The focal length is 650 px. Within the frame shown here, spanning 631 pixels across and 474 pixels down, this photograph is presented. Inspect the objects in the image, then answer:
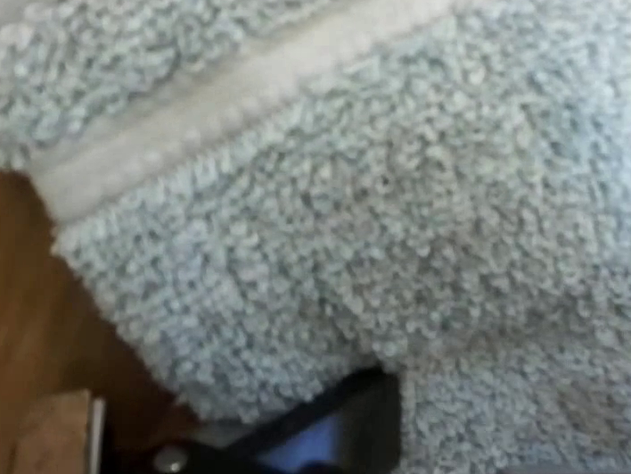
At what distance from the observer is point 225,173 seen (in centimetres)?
10.6

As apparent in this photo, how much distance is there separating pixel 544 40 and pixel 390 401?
0.069m

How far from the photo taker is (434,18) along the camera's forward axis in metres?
0.104

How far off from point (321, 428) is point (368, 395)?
1.2 centimetres

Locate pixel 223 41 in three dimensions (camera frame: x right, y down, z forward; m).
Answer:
(-0.014, -0.030, 0.104)

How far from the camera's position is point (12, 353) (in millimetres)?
119

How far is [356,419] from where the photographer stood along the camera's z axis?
4.50 inches

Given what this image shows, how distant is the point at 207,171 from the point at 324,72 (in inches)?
0.94

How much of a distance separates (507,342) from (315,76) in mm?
60

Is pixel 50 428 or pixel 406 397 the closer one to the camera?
pixel 50 428

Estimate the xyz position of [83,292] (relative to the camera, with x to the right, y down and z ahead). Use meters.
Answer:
(-0.040, 0.010, 0.121)

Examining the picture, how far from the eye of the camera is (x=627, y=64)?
0.345 feet

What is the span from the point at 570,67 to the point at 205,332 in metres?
0.075

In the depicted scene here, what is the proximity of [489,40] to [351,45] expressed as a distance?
0.022 meters

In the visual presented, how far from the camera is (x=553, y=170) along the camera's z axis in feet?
0.352

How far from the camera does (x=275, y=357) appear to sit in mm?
115

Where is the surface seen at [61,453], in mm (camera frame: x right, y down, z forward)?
(-35, 30, 96)

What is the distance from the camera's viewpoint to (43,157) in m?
0.106

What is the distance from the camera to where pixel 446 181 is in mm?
107

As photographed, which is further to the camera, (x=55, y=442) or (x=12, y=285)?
(x=12, y=285)
